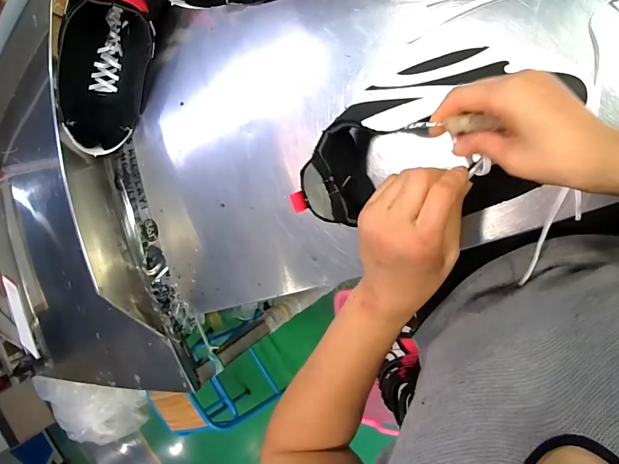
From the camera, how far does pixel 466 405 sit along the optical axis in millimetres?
197

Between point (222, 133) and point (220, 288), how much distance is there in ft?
0.648

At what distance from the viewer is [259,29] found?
41.2 cm

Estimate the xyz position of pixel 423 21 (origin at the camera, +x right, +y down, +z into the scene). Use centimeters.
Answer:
(9.6, -19.4, 31.6)

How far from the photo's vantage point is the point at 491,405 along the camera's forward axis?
187 mm

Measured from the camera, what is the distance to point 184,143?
0.501 m

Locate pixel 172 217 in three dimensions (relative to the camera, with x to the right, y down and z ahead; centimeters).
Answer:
(-19.9, -1.7, 54.3)

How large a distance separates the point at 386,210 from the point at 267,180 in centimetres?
20.4

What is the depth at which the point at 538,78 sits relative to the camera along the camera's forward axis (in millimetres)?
194

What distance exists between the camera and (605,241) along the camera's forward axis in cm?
33.5

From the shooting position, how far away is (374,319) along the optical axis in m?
0.314

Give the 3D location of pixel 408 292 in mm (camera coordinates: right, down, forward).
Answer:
(72, 46, 284)

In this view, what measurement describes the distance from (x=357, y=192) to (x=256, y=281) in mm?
201

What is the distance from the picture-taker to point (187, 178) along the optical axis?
0.509 meters

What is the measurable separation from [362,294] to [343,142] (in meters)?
0.140

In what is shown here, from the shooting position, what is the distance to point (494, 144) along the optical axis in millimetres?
230
